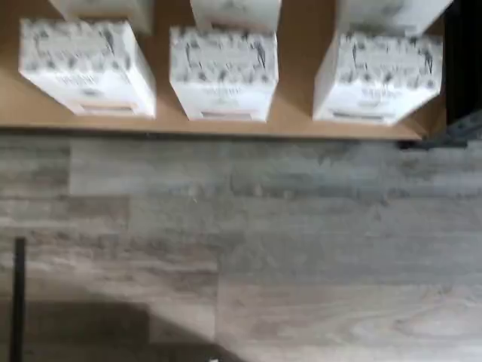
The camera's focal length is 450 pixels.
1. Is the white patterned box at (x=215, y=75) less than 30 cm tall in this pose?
yes
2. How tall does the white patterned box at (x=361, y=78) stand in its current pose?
I'd say 18.8 cm.
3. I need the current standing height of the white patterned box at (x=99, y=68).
I'd say 18.7 cm.
